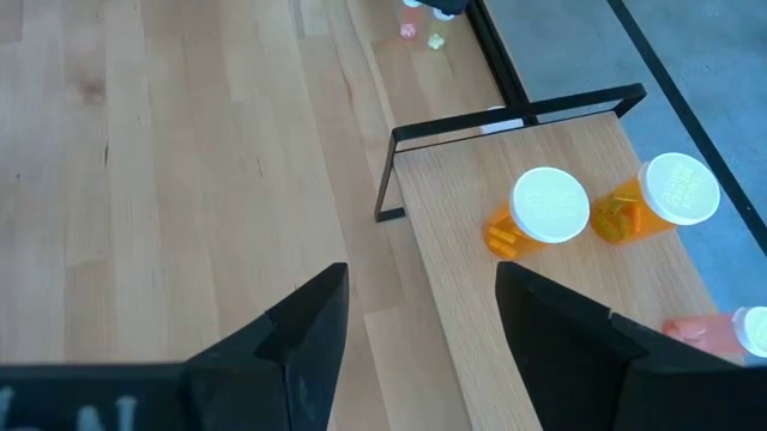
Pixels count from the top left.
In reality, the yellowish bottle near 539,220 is 43 millimetres wide.
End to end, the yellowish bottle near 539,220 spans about 73 millimetres.
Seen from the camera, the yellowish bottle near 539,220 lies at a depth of 222 millimetres.
